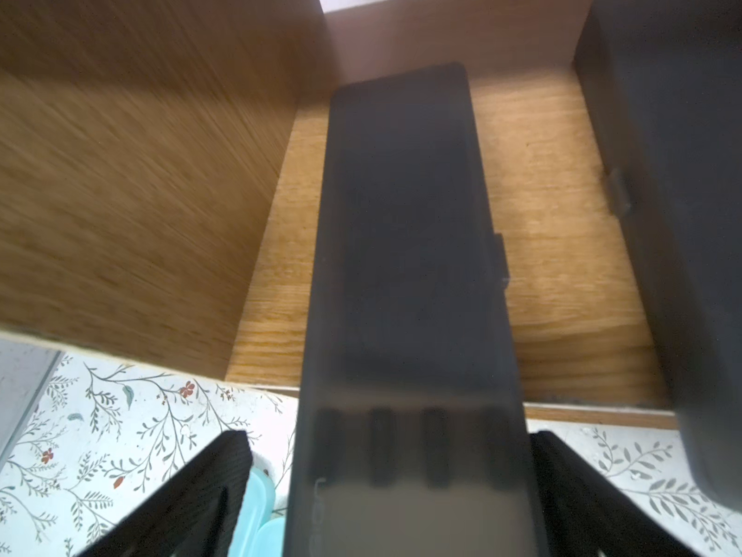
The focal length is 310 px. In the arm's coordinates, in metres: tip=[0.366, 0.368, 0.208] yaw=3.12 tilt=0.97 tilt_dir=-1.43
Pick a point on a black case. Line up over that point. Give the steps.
Black case: pixel (707, 80)
Going straight down, the gripper lands at: (400, 452)
Gap right in the picture ≈ 0.124 m
Gap up in the picture ≈ 0.116 m
Picture right, in the arm's axes = (cos(yaw), sin(yaw)) = (cos(3.12), sin(3.12)) = (-1.000, 0.022)
Picture up, in the arm's axes = (-sin(yaw), cos(yaw)) = (-0.022, -1.000)
Move = gap right · picture right + gap up · picture up = 0.124 · (-1.000, 0.022) + 0.116 · (-0.022, -1.000) = (-0.127, -0.113) m
Goal = tip + move = (0.366, 0.368) + (-0.127, -0.113) = (0.239, 0.255) m
Length of the move = √((-0.127)² + (-0.113)²) = 0.170 m
Already lined up (within 0.02 m)? 0.170 ≥ 0.02, so no
